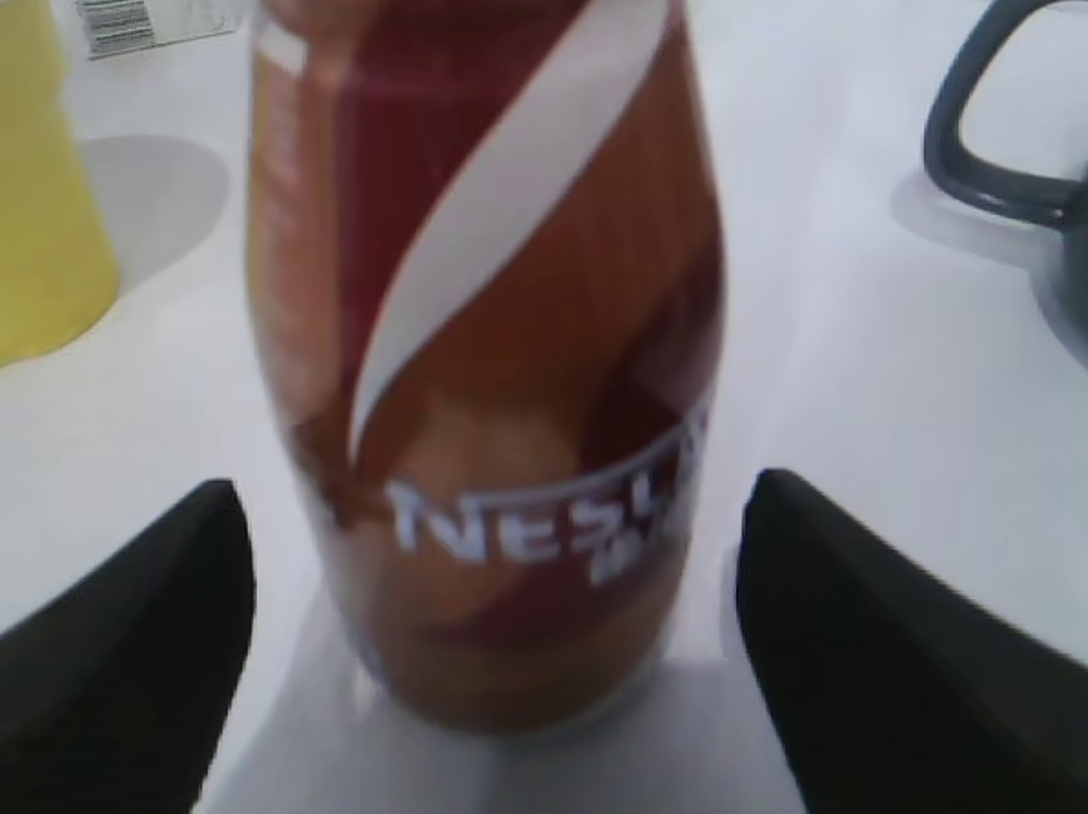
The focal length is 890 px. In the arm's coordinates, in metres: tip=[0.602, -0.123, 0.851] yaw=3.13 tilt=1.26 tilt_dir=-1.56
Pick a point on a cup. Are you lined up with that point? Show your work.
Cup: pixel (1048, 203)
Spot straight below the gripper: (506, 626)
Offset right in the picture: about 0.119 m
Offset up in the picture: about 0.090 m
Picture right, in the arm's axes = (cos(yaw), sin(yaw)) = (cos(3.13), sin(3.13)) = (-1.000, 0.012)
Picture up, in the arm's axes = (-sin(yaw), cos(yaw)) = (-0.012, -1.000)
Move = offset right * picture right + offset up * picture up = 0.119 * (-1.000, 0.012) + 0.090 * (-0.012, -1.000) = (-0.120, -0.089) m
New position = tip + move = (0.602, -0.123) + (-0.120, -0.089) = (0.482, -0.212) m
Length of the move = sqrt((-0.120)^2 + (-0.089)^2) = 0.149 m
Lined up (within 0.02 m)? 0.149 >= 0.02, so no
